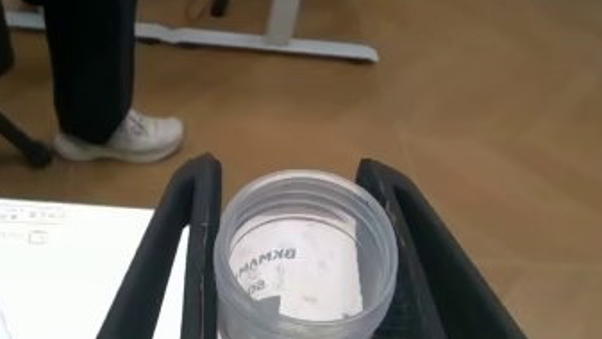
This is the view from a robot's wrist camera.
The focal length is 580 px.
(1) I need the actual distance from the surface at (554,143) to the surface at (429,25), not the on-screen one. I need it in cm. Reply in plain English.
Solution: Between the surface at (554,143) and the surface at (429,25), the distance is 55.2 centimetres.
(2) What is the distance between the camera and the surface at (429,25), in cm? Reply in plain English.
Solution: The camera sees the surface at (429,25) at a depth of 190.3 centimetres.
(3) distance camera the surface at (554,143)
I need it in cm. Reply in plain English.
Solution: The surface at (554,143) lies at roughly 161.0 centimetres from the camera.
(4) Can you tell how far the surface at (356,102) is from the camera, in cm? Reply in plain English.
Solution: Looking through the camera, the surface at (356,102) is about 157.3 centimetres away.
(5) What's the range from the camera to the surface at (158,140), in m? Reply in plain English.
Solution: The z-distance from the camera to the surface at (158,140) is 1.251 metres.
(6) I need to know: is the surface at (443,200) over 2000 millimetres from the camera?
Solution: no
